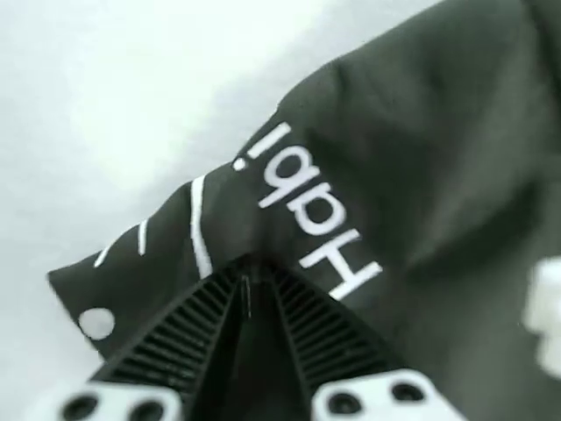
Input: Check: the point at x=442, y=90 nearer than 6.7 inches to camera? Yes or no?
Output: yes
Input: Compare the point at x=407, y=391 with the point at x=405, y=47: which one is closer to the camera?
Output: the point at x=407, y=391
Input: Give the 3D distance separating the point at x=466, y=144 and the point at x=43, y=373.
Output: 7 inches
